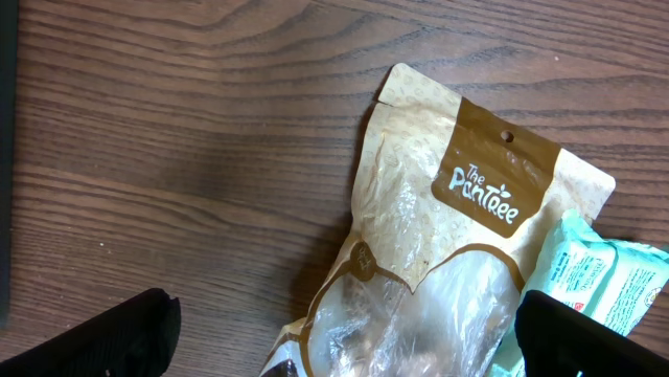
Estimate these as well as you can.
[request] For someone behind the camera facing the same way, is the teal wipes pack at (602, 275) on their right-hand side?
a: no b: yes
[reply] b
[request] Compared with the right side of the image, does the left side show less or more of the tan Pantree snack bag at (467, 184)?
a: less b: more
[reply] a
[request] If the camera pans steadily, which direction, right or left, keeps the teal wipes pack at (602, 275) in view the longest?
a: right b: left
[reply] a
